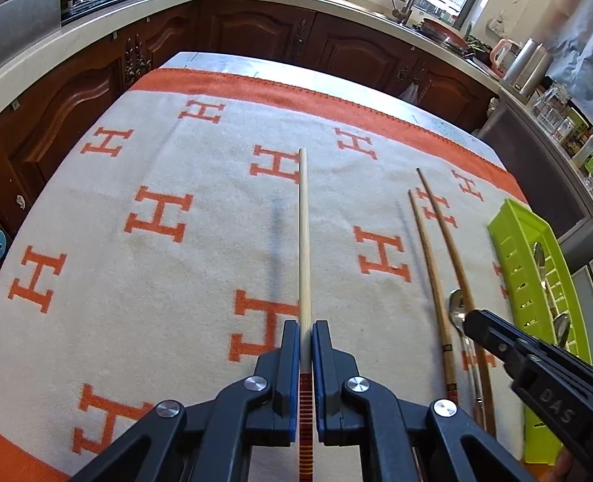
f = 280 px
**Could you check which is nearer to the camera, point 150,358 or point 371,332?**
Point 150,358.

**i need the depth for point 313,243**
0.206 meters.

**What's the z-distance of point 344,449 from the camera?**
0.127 meters.

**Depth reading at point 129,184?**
0.196 meters.

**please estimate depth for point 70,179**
0.184 meters.

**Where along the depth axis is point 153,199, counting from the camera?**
0.193 meters.

